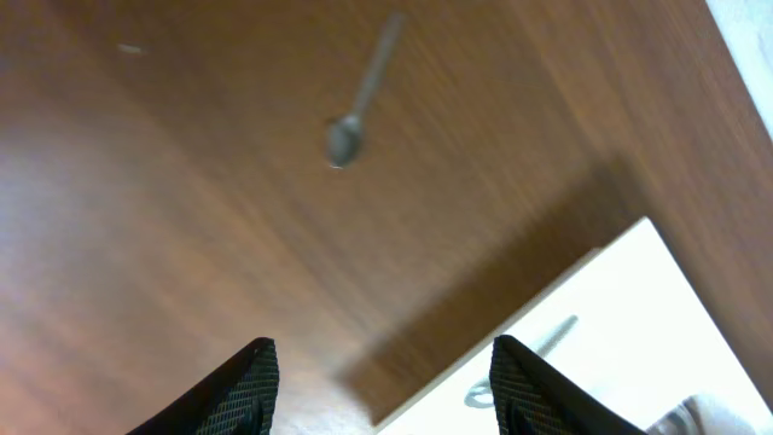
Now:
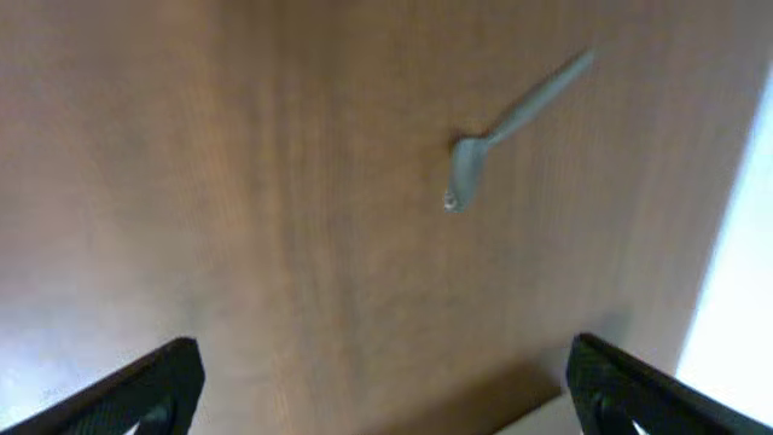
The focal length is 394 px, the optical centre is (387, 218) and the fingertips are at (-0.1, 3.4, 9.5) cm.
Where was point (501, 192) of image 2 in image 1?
[389, 135]
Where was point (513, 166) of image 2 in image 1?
[386, 115]
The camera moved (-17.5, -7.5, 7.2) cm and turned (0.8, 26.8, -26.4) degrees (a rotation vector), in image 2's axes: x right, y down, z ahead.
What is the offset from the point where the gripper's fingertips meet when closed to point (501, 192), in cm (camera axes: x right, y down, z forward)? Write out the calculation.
In image 1: (389, 135)
Lens distortion: small
Without the rotation = (389, 135) rotated by (-0.8, -26.8, 26.4) degrees = (240, 99)
Shift in x = 240 - 501 = -261 px
Pixels from centre = 240 - 387 = -147 px
Depth = (focal length * move right - pixels from centre * move ahead) / shift = (394 * (-17.5) - (-147) * 7.2) / (-261) = (-6895 - (-1058.4)) / (-261) = -5836.6 / (-261) = 22.4 cm
Right of the camera = (x - centre x) * depth / focal length = (501 - 387) * 22.4 / 394 = 6.5 cm
Down from the camera = (y - centre y) * depth / focal length = (192 - 218) * 22.4 / 394 = -1.5 cm
From the fingertips = (right, down, depth) - fingertips = (6.5, -1.5, 22.4) - (-0.1, 3.4, 9.5) = (6.6, -4.9, 12.9) cm
Is that point where the fingertips would close? no
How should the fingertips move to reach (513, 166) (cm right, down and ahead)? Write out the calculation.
In image 1: (386, 115)
Lens distortion: small
Without the rotation = (386, 115) rotated by (-0.8, -26.8, 26.4) degrees = (247, 79)
Shift in x = 247 - 513 = -266 px
Pixels from centre = 247 - 387 = -140 px
Depth = (focal length * move right - pixels from centre * move ahead) / shift = (394 * (-17.5) - (-140) * 7.2) / (-266) = (-6895 - (-1008)) / (-266) = -5887 / (-266) = 22.1 cm
Right of the camera = (x - centre x) * depth / focal length = (513 - 387) * 22.1 / 394 = 7.1 cm
Down from the camera = (y - centre y) * depth / focal length = (166 - 218) * 22.1 / 394 = -2.9 cm
From the fingertips = (right, down, depth) - fingertips = (7.1, -2.9, 22.1) - (-0.1, 3.4, 9.5) = (7.2, -6.3, 12.6) cm
Is that point where the fingertips would close? no
